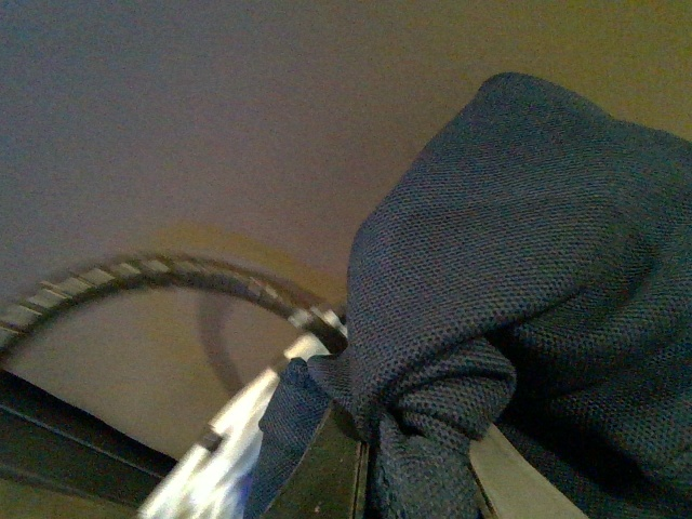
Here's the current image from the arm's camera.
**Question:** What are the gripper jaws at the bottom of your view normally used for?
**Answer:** They are used for grasping and holding objects.

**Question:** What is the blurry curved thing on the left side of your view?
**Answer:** It looks like a dark cable or hose with lighter bands along it.

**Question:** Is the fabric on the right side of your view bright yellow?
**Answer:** No, it's dark blue.

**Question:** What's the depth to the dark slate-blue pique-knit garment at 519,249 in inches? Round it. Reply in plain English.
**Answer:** Somewhere near 3in.

